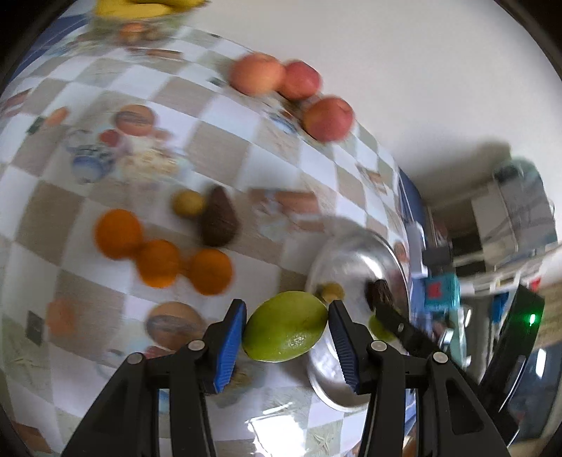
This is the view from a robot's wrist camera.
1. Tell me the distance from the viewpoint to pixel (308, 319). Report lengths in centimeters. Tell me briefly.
That's 11.3 cm.
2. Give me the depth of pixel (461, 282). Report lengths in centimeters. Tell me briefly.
I'd say 41.2 cm.
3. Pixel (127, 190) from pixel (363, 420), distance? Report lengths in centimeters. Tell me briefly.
Approximately 41.1 cm.
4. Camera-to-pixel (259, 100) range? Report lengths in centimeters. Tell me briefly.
I'd say 25.3 cm.
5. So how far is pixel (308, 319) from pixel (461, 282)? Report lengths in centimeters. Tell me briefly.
Roughly 53.6 cm in a straight line.
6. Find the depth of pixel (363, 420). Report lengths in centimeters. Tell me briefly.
Estimated at 23.5 cm.
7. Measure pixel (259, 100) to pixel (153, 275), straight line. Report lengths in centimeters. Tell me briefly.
It's about 26.5 cm.
